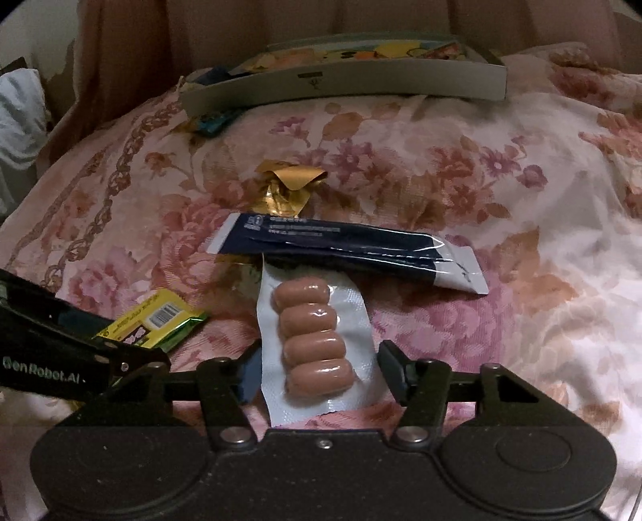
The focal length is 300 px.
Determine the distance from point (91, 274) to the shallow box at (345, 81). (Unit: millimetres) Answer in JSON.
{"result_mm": 303}
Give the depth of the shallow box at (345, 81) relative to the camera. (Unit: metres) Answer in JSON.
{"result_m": 0.232}
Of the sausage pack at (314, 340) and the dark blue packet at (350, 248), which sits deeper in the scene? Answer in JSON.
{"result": "dark blue packet"}
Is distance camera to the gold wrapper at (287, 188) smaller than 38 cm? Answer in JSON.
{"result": true}
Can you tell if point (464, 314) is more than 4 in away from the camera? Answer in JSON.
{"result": true}
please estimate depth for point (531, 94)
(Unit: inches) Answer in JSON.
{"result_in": 8.3}
